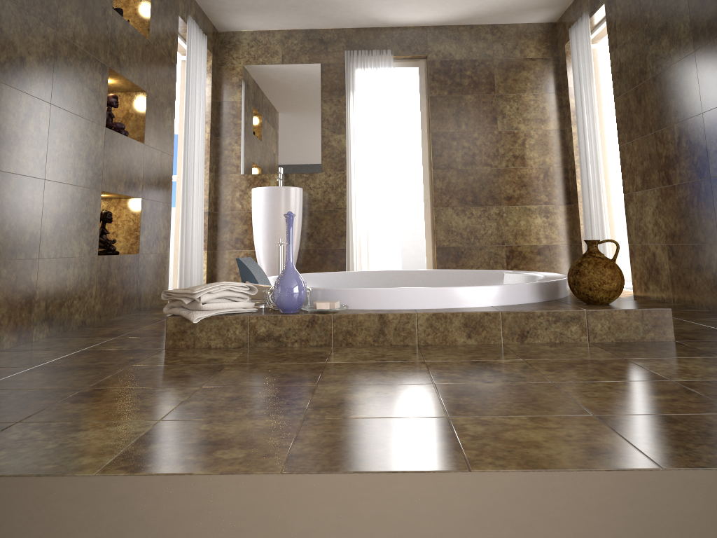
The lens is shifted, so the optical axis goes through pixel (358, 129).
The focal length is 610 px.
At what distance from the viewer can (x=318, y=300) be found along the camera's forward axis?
2.54 meters

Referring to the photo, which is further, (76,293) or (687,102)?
(687,102)

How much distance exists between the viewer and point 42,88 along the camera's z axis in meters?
2.78

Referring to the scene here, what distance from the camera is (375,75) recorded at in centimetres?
586

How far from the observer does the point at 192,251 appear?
4.79 meters

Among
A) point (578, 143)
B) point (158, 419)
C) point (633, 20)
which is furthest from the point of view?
point (578, 143)

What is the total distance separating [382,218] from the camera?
220 inches

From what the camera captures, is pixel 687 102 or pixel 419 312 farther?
pixel 687 102

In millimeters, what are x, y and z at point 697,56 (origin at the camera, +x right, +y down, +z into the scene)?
(1897, -410, 3383)

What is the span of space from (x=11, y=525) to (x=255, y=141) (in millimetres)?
4964

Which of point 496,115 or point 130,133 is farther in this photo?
point 496,115

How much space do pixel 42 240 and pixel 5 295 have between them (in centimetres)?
33

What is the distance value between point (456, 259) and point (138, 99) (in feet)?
10.3

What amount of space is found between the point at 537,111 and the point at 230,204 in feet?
10.0

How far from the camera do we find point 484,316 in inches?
94.1

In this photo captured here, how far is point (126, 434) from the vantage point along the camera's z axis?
4.28ft

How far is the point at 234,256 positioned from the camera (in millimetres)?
5615

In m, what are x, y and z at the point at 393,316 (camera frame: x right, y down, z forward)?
(0.14, 0.74, 2.40)

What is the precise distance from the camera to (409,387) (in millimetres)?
1687

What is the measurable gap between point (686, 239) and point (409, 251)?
4.82m

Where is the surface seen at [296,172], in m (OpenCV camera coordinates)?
(-0.59, 0.41, 5.74)

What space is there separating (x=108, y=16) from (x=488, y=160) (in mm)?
3595

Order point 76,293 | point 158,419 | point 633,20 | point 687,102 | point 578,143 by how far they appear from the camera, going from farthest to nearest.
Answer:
point 578,143
point 633,20
point 687,102
point 76,293
point 158,419
